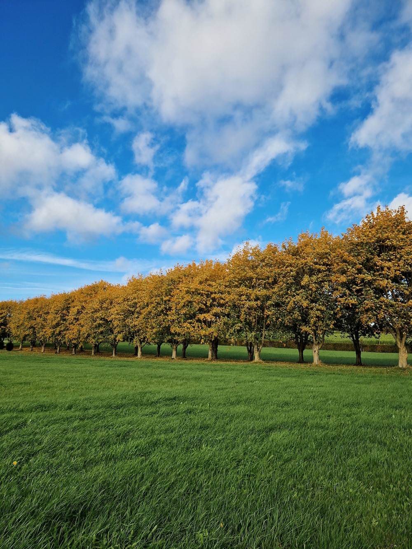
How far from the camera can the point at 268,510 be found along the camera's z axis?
3.32 m

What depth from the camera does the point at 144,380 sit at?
47.8ft

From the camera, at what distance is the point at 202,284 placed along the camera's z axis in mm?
37406

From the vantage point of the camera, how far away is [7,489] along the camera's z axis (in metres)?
3.59

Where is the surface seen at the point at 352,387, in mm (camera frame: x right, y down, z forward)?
(6935, 5330, 13273)

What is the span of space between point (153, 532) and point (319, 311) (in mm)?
27805

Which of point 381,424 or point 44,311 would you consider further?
point 44,311

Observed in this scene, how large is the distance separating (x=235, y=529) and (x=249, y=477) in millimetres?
1214

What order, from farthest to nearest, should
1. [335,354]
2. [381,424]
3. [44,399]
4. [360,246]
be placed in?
[335,354] > [360,246] > [44,399] > [381,424]

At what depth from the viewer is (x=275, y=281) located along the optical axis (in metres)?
33.0

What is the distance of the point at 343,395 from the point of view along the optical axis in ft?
35.7

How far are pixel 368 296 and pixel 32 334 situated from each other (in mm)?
66445

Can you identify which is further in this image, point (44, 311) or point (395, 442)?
point (44, 311)

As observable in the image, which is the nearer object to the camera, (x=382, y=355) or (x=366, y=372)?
(x=366, y=372)

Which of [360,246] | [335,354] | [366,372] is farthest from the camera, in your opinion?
[335,354]

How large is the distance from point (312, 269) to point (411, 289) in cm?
894

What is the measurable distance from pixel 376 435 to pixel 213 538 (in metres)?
5.02

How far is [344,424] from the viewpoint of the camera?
6.92 meters

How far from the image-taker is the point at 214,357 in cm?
3872

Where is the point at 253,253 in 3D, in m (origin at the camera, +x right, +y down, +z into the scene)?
(5.80, -2.51, 34.28)

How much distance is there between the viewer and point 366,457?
495cm

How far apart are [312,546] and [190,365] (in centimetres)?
2290

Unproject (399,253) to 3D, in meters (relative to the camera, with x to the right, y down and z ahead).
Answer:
(17.25, -1.91, 25.12)
